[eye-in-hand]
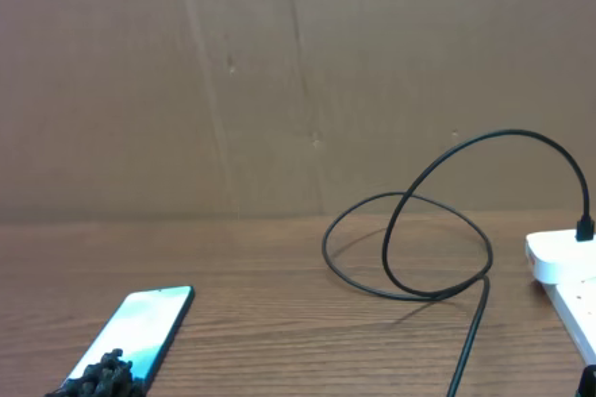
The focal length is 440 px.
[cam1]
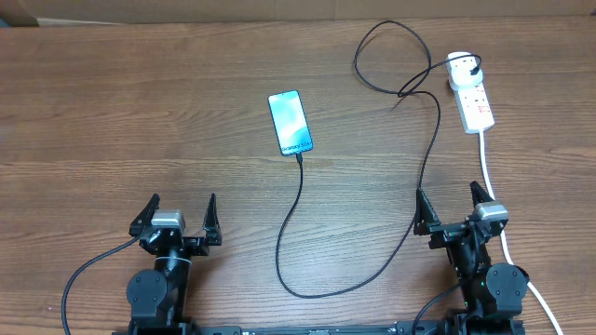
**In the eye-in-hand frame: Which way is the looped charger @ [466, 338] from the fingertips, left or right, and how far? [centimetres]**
right by 8.6cm

